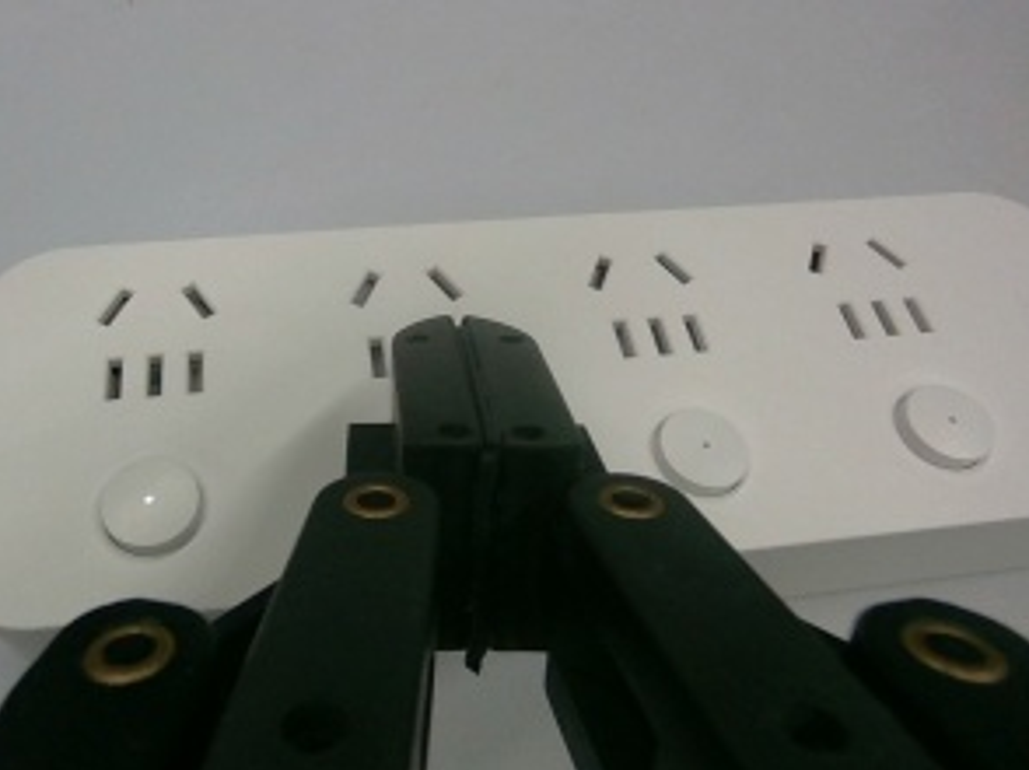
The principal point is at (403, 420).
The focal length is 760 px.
> Hey, could you tell me where the white power strip sits relative to the gripper camera? Give me x, y, z in m, with the axes defined as x right, y up, z backward.
(0.079, 0.010, -0.130)
> Locate the round button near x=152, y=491 in 3D relative to the camera. Output x, y, z in m, where the axes are x right, y up, z backward.
(-0.037, -0.010, -0.111)
